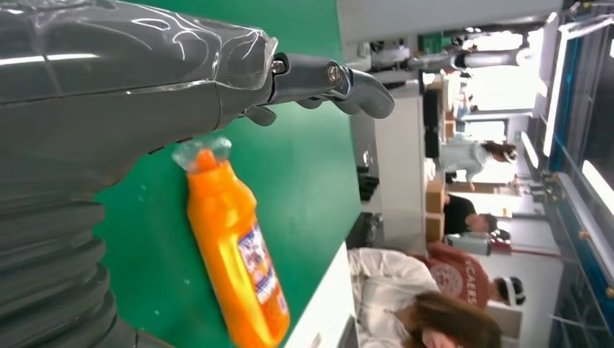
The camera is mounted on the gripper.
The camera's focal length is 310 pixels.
Prompt: So how far away from us is point (198,147) in this picture in millimeters? Format: JSON
Response: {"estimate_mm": 356}

